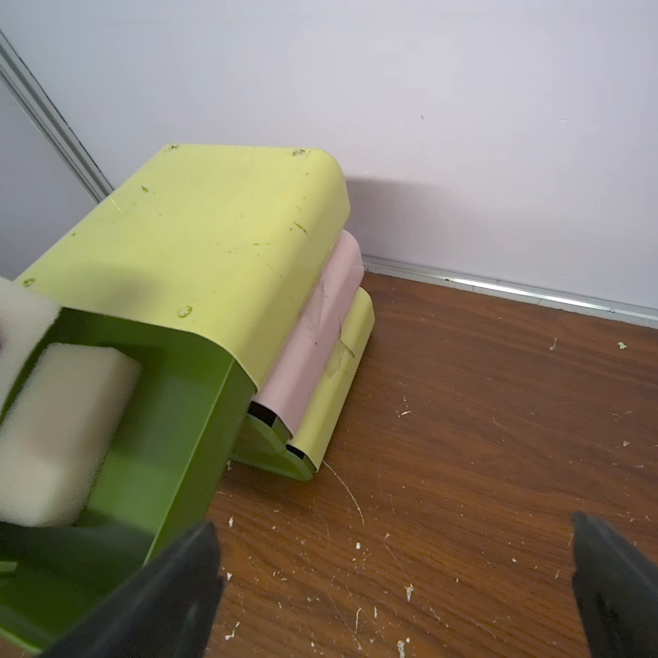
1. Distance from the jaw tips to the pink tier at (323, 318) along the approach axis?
252 mm
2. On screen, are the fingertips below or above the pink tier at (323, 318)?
below
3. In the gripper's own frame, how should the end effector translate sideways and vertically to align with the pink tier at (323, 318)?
left 58 mm, down 59 mm
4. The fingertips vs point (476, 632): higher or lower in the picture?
higher
